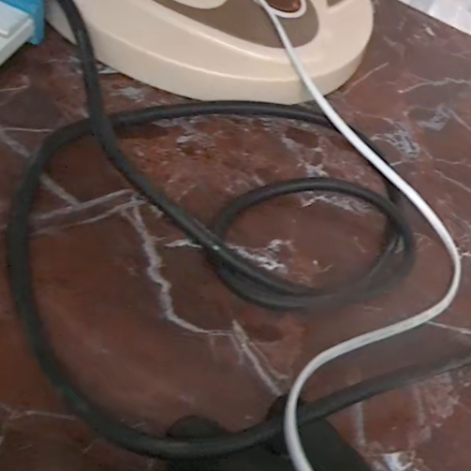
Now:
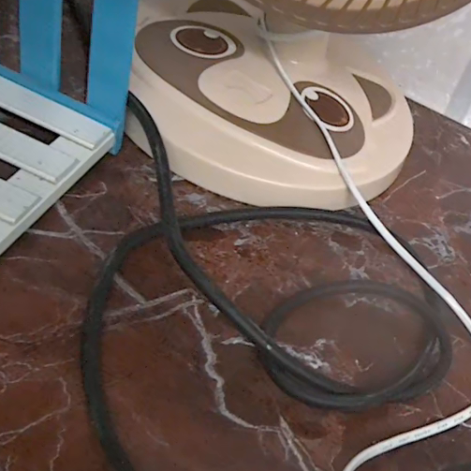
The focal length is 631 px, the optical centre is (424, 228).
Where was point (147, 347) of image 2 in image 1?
[82, 252]
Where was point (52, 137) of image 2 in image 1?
out of view
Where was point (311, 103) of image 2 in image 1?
out of view
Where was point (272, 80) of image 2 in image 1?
out of view
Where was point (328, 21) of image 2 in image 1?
out of view
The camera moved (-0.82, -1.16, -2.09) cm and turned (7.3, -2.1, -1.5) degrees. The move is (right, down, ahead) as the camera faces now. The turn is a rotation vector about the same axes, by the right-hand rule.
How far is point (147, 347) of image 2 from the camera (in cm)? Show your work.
Same point in image 1: (82, 252)
Lens distortion: small, but non-square pixels can throw off triangulation
Depth by eye ≈ 29.3 cm
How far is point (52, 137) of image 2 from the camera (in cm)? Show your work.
Same point in image 1: out of view, so can't triangulate
Depth by eye ≈ 33.4 cm
